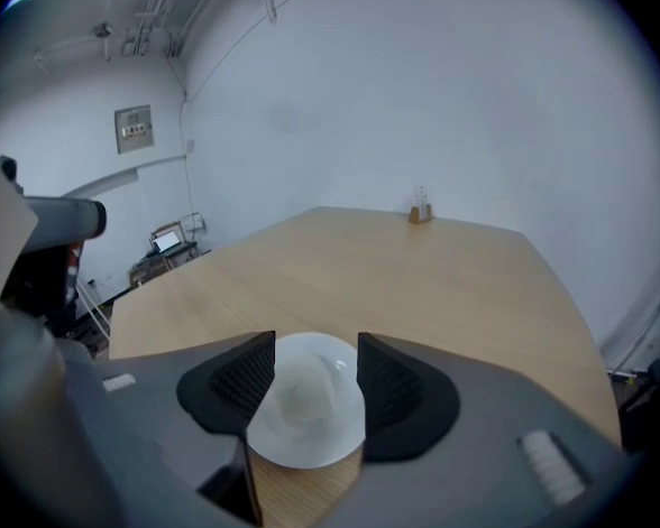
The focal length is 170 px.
between the small bottle at <421, 212> and pixel <192, 210> which is further from camera
Answer: pixel <192, 210>
Tell me the distance between the camera and pixel <176, 207>. A rough figure will do. Say it as you would aloud.
Answer: one hundred fifty-two centimetres
How far is pixel <356, 153> from me, looking through this camera? A rough figure will do. Say it as you would aloud.
Answer: sixty-six centimetres
Estimate the true distance between the small bottle at <421, 212> and pixel <378, 172>. A rough figure will do. Say it as you would aloud.
Answer: twenty-six centimetres
How far back from the lens is pixel <359, 210>? A rough figure will do. Say it as you would aloud.
Answer: seventy-seven centimetres
Check the photo: how much farther is pixel <378, 172> than pixel <425, 136>? A rough figure will do. Say it as you would aloud.
Answer: seventeen centimetres
pixel <323, 300> further than 18 centimetres from cam
Write 1 for yes and 0 for no.
Answer: 1
